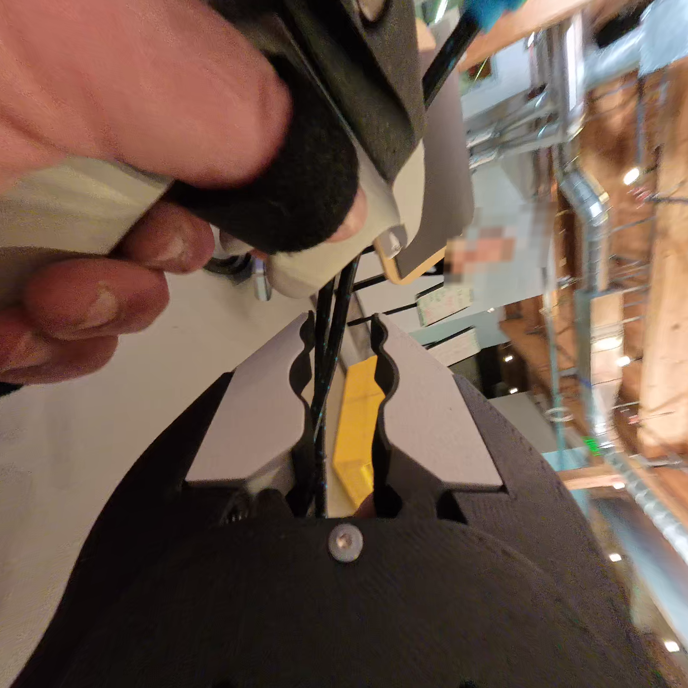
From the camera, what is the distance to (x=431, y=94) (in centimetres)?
9.3

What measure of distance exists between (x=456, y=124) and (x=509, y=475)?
2.241 feet

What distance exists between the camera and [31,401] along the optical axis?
0.136 meters

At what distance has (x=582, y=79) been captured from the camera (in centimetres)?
221.8

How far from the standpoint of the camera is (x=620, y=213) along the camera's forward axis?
11.222ft

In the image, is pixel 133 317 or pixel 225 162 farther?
pixel 133 317

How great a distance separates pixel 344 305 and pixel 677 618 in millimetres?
4846

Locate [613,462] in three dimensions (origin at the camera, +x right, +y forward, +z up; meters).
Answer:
(3.285, 3.521, -1.445)

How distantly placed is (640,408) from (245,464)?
491.3 centimetres

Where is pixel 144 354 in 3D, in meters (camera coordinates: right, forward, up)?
(-0.137, 0.198, -0.007)

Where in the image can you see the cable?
(327, 357)

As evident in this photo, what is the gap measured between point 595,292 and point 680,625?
10.550 feet

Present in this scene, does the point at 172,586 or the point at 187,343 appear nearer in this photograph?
the point at 172,586

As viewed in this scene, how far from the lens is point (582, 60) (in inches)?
85.24

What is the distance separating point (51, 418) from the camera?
0.464 ft

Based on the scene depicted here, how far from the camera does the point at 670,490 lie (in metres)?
3.386

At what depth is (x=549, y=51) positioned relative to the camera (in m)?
2.296

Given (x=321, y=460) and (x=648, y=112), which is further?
(x=648, y=112)
